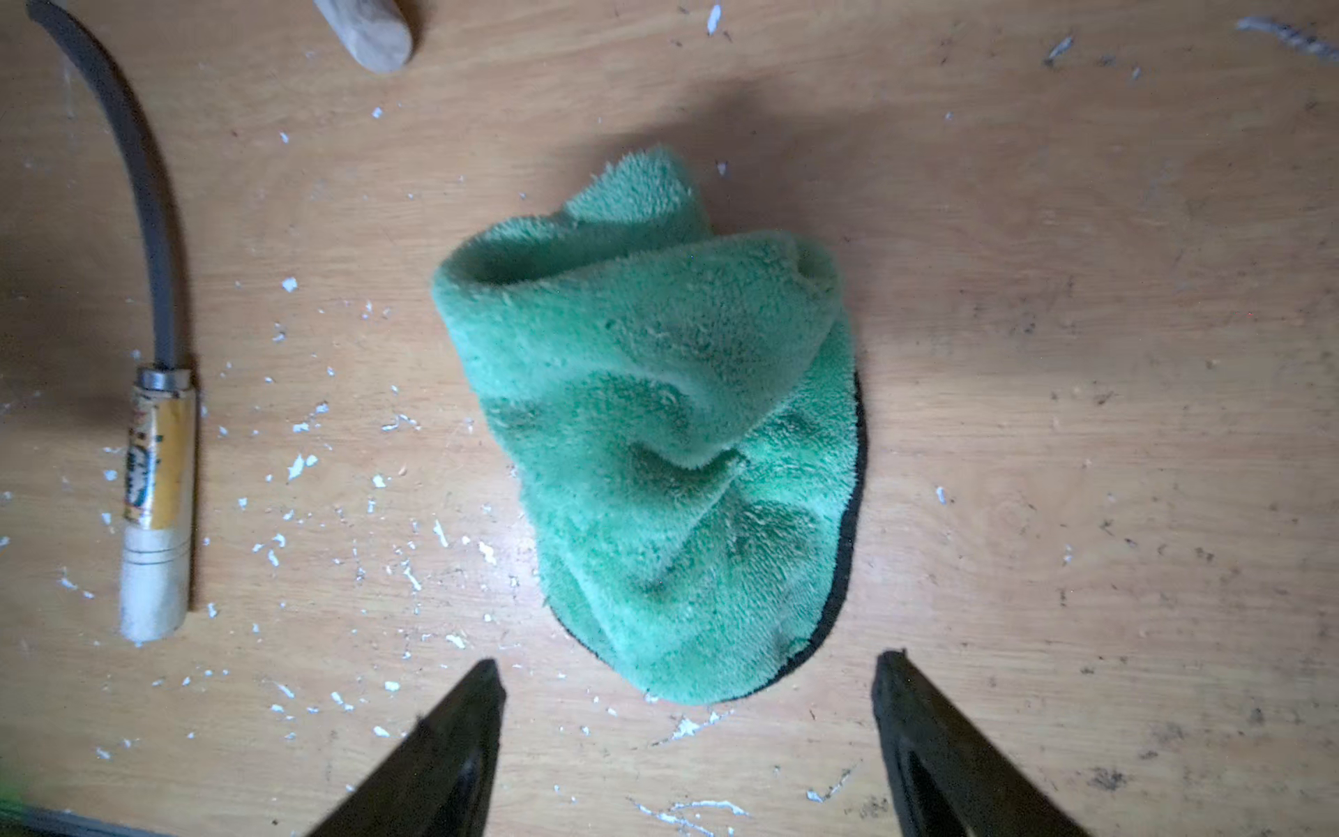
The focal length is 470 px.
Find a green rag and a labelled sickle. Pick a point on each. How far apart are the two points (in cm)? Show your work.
Green rag: pixel (652, 434), depth ~ 11.4 cm
Labelled sickle: pixel (157, 494), depth ~ 23.3 cm
Difference across the image ~ 25.5 cm
Depth difference = 23.3 - 11.4 = 11.9 cm
Straight-line distance = sqrt(difference across the image**2 + depth difference**2) = sqrt(25.5**2 + 11.9**2) = 28.1 cm
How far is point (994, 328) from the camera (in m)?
0.161
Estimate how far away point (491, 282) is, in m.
0.118
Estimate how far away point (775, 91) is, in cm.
16.2
